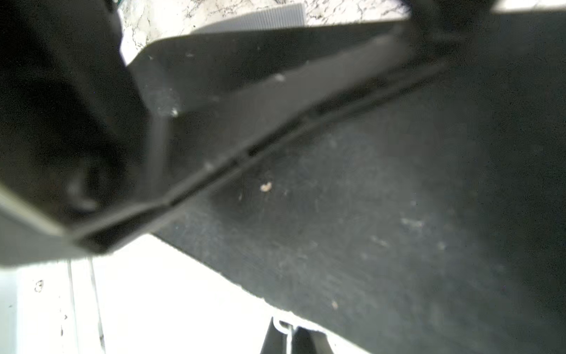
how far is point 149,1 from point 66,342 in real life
approximately 30.6 cm
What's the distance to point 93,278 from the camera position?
approximately 18.6 cm
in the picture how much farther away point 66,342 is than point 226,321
approximately 6.6 cm
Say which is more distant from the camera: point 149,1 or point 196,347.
point 149,1
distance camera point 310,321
approximately 6.1 cm
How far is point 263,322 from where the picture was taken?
approximately 10.8 cm
